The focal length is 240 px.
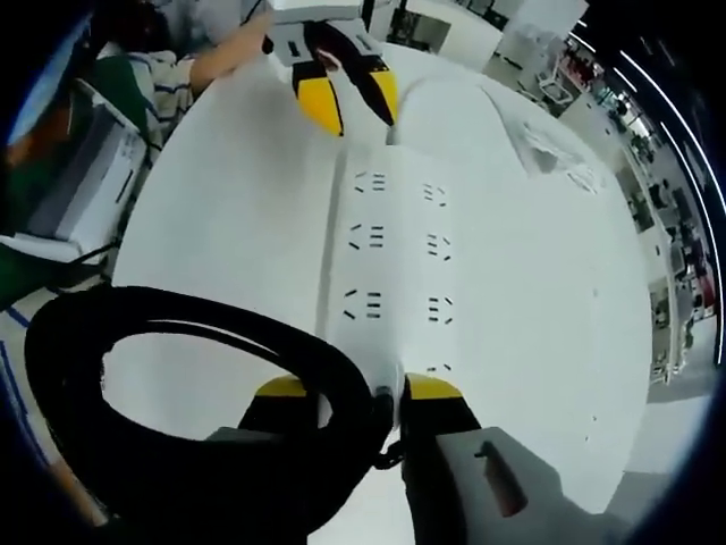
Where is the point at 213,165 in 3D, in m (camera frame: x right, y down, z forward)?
(-0.142, -0.106, 0.186)

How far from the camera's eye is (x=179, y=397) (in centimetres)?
13.1

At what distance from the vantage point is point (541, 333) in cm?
20.4

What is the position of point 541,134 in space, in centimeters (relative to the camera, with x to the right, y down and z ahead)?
(30.4, -23.3, 26.5)

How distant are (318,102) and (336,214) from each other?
9.2 centimetres

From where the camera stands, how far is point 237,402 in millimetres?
142

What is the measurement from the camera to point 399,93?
10.38 inches

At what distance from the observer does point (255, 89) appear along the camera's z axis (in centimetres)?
22.4

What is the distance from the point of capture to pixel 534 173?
275 millimetres

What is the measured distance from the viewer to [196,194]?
175 millimetres

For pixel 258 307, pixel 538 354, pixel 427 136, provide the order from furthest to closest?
pixel 427 136, pixel 538 354, pixel 258 307

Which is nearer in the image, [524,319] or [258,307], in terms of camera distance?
[258,307]

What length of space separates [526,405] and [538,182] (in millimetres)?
307

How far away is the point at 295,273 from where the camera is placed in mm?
176

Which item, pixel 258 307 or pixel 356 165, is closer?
pixel 258 307

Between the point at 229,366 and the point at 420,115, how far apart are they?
13.37 inches

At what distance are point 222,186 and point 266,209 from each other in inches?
2.06

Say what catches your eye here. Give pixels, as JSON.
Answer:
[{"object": "white power strip", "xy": [398, 268]}, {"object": "coiled black charger cable", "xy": [192, 403]}]
